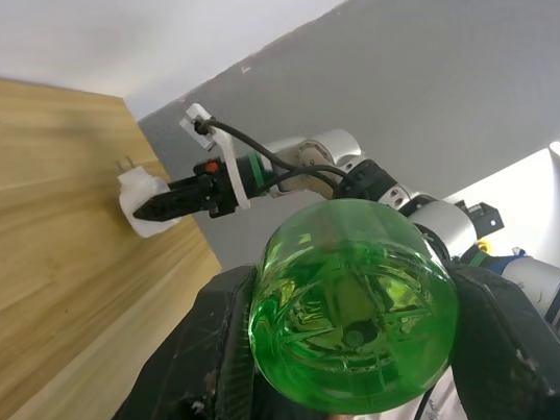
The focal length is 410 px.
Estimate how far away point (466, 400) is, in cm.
8.1
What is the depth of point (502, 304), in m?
0.072
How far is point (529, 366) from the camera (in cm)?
6.0
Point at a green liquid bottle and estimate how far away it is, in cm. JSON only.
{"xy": [355, 309], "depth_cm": 8.3}
